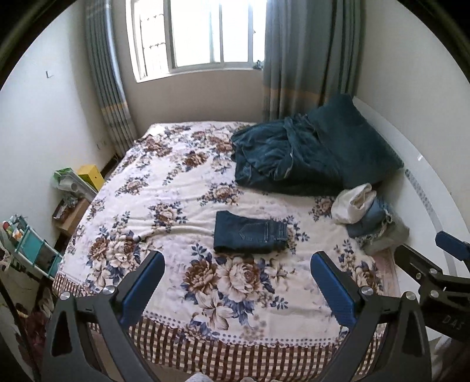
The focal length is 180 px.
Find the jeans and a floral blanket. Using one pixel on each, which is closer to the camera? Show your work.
Jeans: pixel (235, 234), depth ≈ 78.1 cm
Floral blanket: pixel (227, 317), depth ≈ 56.0 cm
Compare the depths: 56.0 < 78.1
Answer: floral blanket
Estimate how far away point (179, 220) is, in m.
0.854
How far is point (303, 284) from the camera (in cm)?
64.1
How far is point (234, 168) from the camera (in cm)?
111.3
